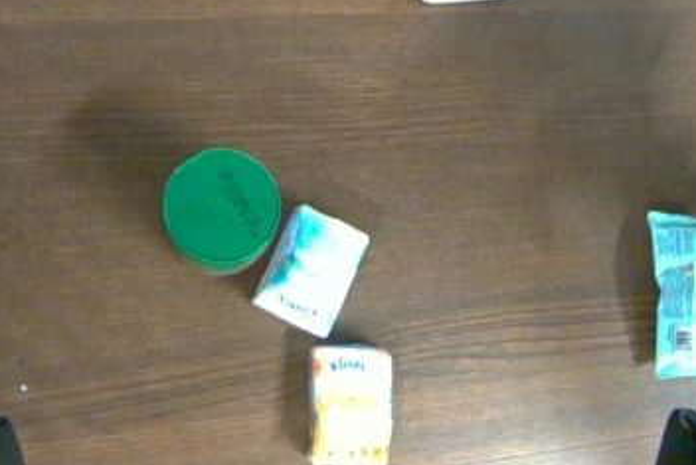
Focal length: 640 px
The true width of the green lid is 64 mm.
